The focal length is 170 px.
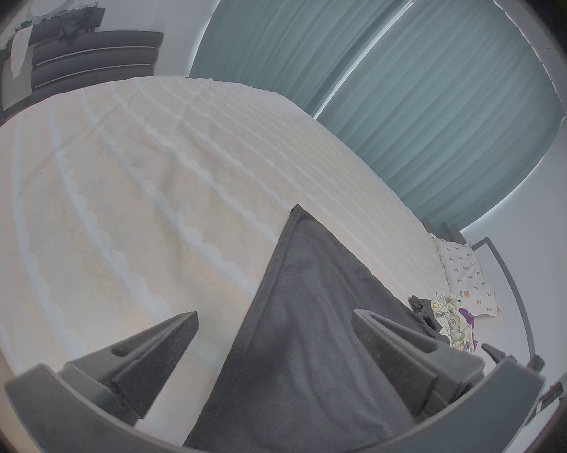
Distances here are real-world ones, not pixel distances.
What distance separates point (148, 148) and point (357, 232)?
42.7cm

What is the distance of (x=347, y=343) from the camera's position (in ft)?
0.595

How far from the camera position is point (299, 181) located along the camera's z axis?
1.164 feet

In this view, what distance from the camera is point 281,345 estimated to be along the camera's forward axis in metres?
0.143

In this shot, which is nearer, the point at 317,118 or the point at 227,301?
the point at 227,301

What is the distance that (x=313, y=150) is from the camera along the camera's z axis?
1.808 ft

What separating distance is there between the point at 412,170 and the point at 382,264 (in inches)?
53.94

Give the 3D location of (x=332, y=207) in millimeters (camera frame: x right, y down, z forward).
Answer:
(109, -42, 369)

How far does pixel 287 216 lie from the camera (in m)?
0.266

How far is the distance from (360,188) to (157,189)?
2.038ft

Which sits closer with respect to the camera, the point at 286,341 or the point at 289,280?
the point at 286,341

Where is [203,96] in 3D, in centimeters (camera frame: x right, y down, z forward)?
(-22.8, -38.3, 38.6)

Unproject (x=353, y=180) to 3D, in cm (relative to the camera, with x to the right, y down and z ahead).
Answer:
(26.4, -17.3, 60.1)

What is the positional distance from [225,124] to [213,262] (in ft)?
1.102

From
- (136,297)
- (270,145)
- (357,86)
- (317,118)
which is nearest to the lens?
(136,297)

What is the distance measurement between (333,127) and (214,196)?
145.2 cm

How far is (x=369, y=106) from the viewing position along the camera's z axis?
3.586 ft

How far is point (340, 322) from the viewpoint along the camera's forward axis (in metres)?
0.194

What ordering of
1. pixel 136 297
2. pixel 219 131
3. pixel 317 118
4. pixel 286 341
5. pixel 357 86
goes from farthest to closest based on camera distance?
pixel 317 118 > pixel 357 86 > pixel 219 131 > pixel 286 341 > pixel 136 297

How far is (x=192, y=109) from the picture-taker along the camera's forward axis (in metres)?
0.313

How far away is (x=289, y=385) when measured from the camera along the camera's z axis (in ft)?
0.392

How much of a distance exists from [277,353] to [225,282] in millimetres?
86
